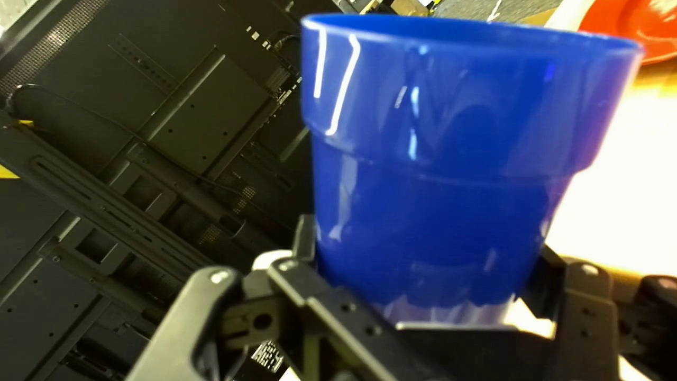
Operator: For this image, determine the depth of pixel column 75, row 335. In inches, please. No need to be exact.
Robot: 34
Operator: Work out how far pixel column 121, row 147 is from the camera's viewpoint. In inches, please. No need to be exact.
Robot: 35
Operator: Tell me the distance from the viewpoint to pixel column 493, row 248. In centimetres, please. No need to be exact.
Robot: 10
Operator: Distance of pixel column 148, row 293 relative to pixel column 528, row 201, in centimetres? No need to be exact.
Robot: 98
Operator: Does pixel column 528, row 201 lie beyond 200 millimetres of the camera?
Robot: No.
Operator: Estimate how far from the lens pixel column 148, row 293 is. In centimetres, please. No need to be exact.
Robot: 91
